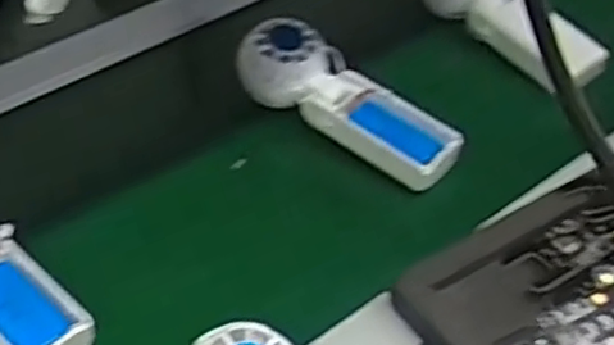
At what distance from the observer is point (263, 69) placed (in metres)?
0.626

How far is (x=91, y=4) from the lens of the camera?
80.6 cm

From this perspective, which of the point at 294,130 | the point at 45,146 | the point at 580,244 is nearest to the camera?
the point at 580,244

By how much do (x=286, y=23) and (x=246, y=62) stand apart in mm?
41

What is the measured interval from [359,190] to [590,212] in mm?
157

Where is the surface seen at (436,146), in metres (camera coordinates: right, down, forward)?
(0.089, -0.018, 0.608)

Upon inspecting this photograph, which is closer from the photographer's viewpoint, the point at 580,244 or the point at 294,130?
the point at 580,244

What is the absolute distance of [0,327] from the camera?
0.479 m

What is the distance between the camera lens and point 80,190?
741mm

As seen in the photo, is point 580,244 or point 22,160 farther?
point 22,160

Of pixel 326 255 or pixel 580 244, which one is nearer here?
pixel 580 244

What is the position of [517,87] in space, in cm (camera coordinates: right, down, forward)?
(16.9, -6.8, 70.8)

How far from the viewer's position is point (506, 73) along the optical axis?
2.344ft

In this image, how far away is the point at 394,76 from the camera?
822 mm

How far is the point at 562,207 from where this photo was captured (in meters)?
0.559

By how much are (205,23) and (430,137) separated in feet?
0.829

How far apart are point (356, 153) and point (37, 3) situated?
37.0 centimetres

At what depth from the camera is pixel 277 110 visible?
2.134 feet

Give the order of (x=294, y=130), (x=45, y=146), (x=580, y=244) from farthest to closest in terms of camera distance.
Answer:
(x=45, y=146) > (x=294, y=130) > (x=580, y=244)

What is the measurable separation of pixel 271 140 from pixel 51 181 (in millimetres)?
209

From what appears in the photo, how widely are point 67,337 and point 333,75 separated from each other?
0.275m

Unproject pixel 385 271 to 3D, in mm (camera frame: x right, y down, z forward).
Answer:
(56, 71, 624)

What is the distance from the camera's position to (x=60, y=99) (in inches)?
28.77
